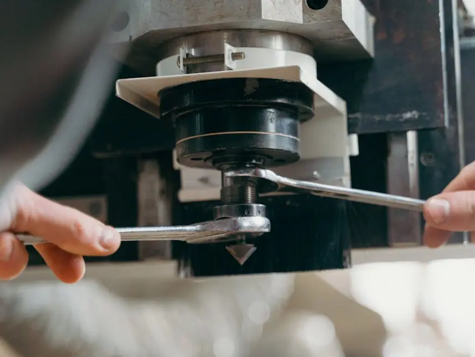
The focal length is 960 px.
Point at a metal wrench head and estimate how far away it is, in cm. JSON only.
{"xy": [230, 229], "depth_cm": 54.8}
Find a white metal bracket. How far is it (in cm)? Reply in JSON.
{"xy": [313, 132], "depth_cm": 61.6}
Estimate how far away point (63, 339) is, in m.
0.853
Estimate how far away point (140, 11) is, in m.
0.550
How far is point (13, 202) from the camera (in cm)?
57.7
